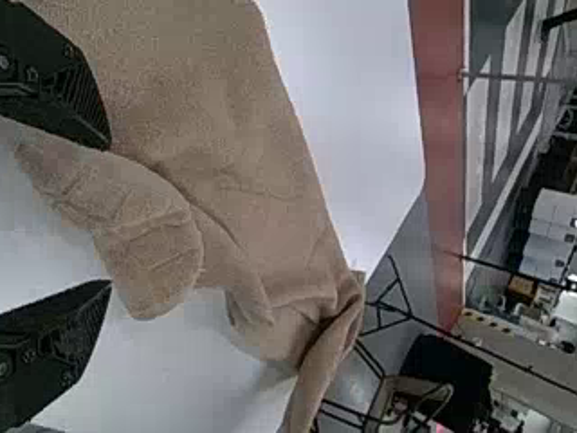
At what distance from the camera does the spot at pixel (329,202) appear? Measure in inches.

It's about 20.2 inches away.

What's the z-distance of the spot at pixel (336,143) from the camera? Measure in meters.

0.483 meters from the camera.

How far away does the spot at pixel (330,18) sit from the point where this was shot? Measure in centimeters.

I'd say 40.3 centimeters.

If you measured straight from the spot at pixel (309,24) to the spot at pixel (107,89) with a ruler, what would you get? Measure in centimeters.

I'd say 22.5 centimeters.

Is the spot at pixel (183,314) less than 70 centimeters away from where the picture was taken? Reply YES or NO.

YES

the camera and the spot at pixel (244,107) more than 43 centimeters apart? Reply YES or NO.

NO

